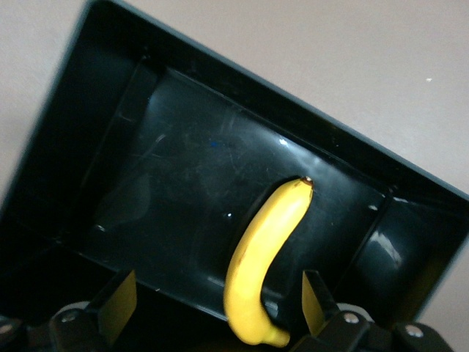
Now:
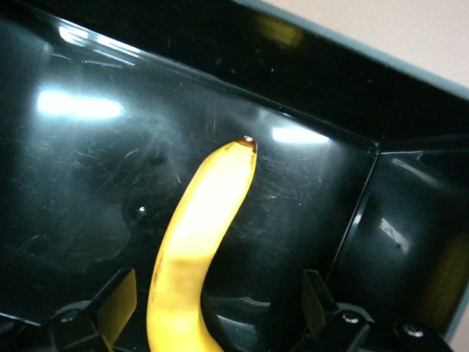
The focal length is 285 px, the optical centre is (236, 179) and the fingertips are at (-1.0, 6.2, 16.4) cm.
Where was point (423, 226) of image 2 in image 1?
[414, 251]
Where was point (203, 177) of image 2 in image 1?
[277, 202]
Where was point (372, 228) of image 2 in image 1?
[380, 246]
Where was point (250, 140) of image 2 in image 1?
[309, 180]
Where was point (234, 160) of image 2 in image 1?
[299, 194]
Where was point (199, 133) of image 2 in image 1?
[272, 168]
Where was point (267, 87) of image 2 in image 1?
[327, 147]
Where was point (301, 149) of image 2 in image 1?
[339, 187]
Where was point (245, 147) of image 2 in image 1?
[307, 185]
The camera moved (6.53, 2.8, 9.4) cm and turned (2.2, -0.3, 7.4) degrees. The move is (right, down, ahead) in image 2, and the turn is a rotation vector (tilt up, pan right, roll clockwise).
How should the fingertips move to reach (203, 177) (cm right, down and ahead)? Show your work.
Same point in image 1: (277, 202)
Lens distortion: small
Without the rotation = (277, 202) rotated by (-2.2, 0.3, -7.4) degrees = (282, 207)
Disparity in x = 282 - 203 = 79 px
Pixels from centre = 282 - 236 = 46 px
Depth = (focal length * move right - pixels from centre * move ahead) / disparity = (285 * 6.53 - 46 * 9.4) / 79 = (1861.05 - 432.4) / 79 = 1428.65 / 79 = 18.1 cm
Right of the camera = (x - centre x) * depth / focal length = (203 - 236) * 18.1 / 285 = -2.1 cm
Down from the camera = (y - centre y) * depth / focal length = (177 - 179) * 18.1 / 285 = -0.1 cm
From the fingertips = (right, down, depth) - fingertips = (-2.1, -0.1, 18.1) - (-1.0, 6.2, 16.4) = (-1.1, -6.3, 1.7) cm
Would the fingertips close on that exact spot? no
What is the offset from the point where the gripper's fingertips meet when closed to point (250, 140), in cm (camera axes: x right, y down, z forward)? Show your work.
Same point in image 1: (309, 180)
Lens distortion: small
Without the rotation = (309, 180) rotated by (-2.2, 0.3, -7.4) degrees = (311, 181)
Disparity in x = 311 - 250 = 61 px
Pixels from centre = 311 - 236 = 75 px
Depth = (focal length * move right - pixels from centre * move ahead) / disparity = (285 * 6.53 - 75 * 9.4) / 61 = (1861.05 - 705) / 61 = 1156.05 / 61 = 19.0 cm
Right of the camera = (x - centre x) * depth / focal length = (250 - 236) * 19.0 / 285 = 0.9 cm
Down from the camera = (y - centre y) * depth / focal length = (140 - 179) * 19.0 / 285 = -2.6 cm
From the fingertips = (right, down, depth) - fingertips = (0.9, -2.6, 19.0) - (-1.0, 6.2, 16.4) = (1.9, -8.8, 2.6) cm
Would the fingertips close on that exact spot? no
